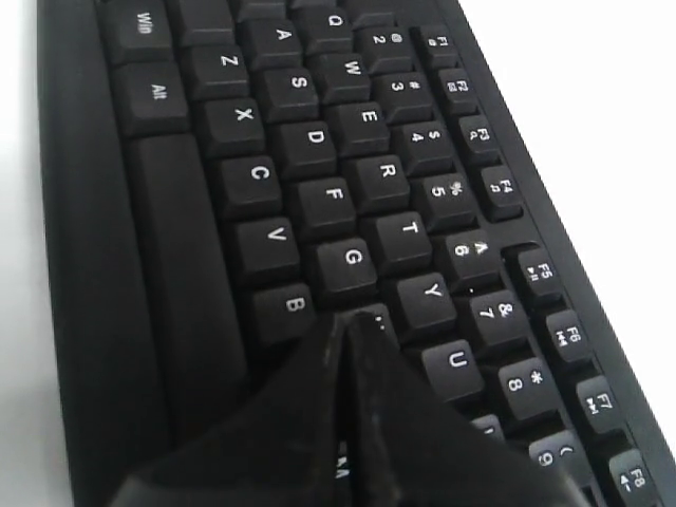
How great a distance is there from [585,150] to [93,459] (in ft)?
0.67

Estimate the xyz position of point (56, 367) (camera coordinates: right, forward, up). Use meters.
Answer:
(-0.067, 0.125, -0.032)

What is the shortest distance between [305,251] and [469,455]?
0.08m

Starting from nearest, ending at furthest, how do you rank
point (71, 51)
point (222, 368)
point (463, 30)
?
1. point (222, 368)
2. point (71, 51)
3. point (463, 30)

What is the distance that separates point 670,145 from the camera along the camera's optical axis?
9.18 inches

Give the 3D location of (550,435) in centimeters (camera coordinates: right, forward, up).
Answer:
(5.5, 13.4, -5.2)

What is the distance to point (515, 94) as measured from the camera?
21.6cm

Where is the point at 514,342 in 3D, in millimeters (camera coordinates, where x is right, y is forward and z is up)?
(49, 143, -30)

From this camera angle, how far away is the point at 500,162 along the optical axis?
0.17 m

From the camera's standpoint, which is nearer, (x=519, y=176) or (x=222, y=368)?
(x=222, y=368)

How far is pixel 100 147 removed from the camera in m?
0.14

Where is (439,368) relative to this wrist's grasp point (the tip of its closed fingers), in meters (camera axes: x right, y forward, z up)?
(0.025, 0.013, -0.001)

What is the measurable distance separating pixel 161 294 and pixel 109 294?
0.038 ft

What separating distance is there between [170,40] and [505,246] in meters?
0.12

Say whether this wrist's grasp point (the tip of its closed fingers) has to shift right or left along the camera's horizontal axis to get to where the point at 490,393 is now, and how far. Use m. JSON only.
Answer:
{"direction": "right", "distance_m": 0.038}

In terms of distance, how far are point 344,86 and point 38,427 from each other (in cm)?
12.1

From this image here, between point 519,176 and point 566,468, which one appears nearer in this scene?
point 566,468

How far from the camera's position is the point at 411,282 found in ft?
0.46

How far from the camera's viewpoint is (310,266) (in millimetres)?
136

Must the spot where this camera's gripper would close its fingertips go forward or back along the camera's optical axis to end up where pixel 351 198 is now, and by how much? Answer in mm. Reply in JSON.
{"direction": "forward", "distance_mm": 28}

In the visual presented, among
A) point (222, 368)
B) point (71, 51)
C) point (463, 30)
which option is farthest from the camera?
point (463, 30)

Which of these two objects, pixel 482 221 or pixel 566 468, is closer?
pixel 566 468

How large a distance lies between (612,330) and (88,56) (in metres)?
0.17

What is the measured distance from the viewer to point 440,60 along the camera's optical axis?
17.6cm

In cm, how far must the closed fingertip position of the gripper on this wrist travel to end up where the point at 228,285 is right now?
3.6

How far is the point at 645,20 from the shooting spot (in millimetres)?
264

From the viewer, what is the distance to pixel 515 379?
13.7 cm
